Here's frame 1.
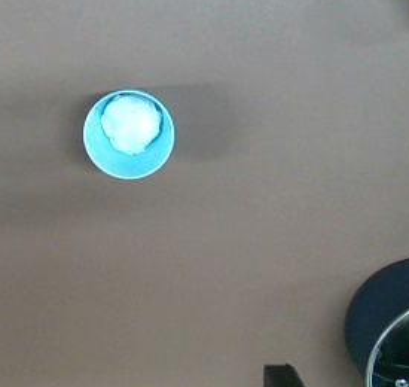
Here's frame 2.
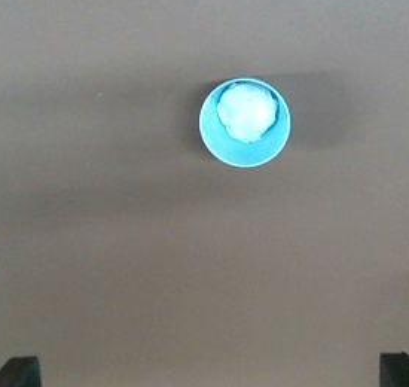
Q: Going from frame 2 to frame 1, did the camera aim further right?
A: yes
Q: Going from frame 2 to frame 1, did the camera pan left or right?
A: right
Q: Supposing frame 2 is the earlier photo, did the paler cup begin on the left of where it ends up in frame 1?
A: no
